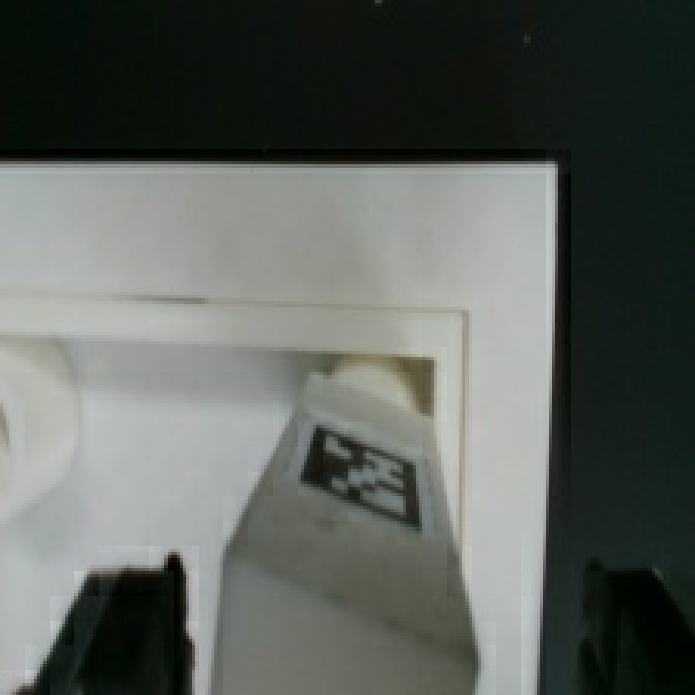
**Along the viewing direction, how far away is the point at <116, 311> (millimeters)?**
That's 133 mm.

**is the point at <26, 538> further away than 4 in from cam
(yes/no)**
yes

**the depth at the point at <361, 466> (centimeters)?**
Depth: 8.9 cm.

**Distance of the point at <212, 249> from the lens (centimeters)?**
The camera is 12.8 cm from the point at <212, 249>.

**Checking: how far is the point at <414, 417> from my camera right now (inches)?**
Somewhere near 4.9 in.

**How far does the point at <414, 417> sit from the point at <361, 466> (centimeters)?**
Roughly 3.8 cm in a straight line.

